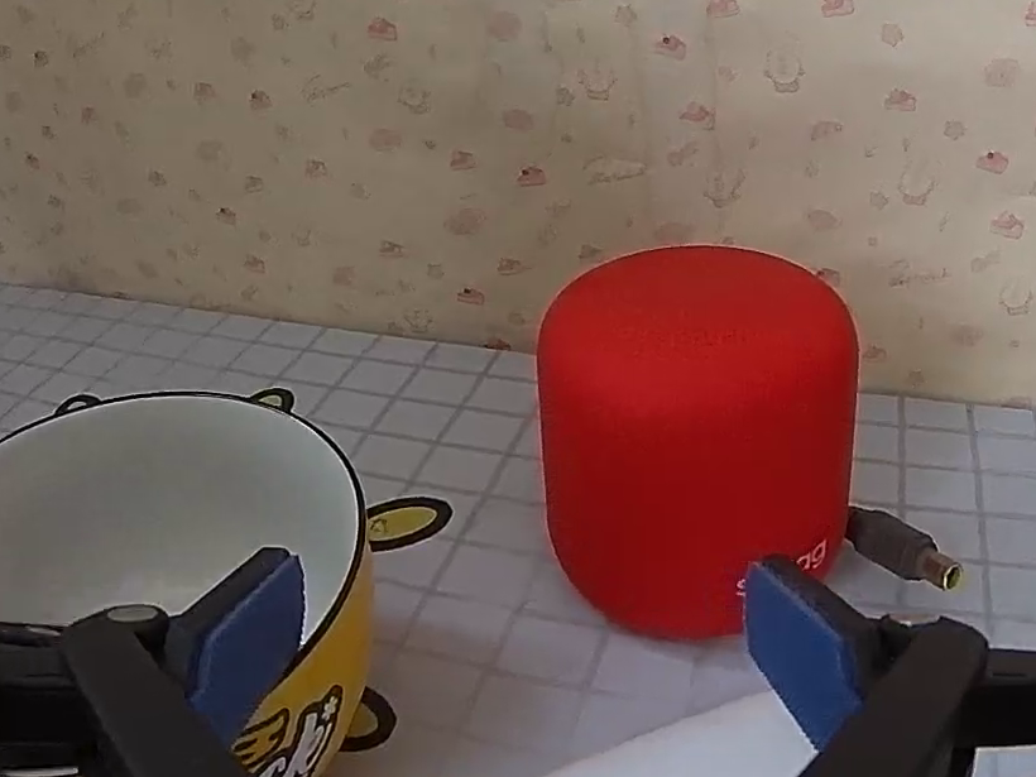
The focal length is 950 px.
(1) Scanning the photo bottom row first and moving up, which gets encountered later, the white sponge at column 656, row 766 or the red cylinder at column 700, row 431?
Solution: The red cylinder.
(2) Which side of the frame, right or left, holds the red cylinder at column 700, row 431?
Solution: Right.
